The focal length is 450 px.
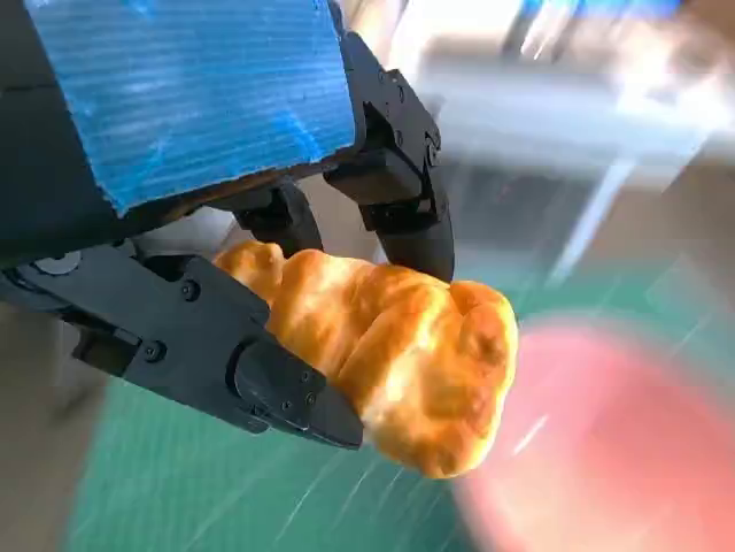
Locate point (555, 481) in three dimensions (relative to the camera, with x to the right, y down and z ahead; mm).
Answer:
(141, 150, 333)

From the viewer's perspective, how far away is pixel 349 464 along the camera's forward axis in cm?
34.9

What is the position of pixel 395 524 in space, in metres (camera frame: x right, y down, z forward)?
(0.021, 0.174, 0.318)

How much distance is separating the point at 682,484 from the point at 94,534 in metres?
0.395

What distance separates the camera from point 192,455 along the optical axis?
0.338m

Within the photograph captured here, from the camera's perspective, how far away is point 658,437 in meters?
0.323

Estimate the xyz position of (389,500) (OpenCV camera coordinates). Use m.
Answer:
(0.018, 0.164, 0.331)

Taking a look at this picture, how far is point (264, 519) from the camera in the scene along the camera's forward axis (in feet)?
1.016

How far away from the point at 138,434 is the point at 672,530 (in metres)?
0.386

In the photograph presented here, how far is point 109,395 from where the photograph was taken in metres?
0.368

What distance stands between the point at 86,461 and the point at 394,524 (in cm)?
22.7

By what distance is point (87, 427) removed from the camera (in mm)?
344

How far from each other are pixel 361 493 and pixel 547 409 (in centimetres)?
15.6

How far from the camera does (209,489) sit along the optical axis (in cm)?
32.0

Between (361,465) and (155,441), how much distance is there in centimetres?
15.9

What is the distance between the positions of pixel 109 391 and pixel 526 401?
1.106 feet

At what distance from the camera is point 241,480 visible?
329mm

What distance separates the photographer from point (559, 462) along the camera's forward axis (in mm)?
338
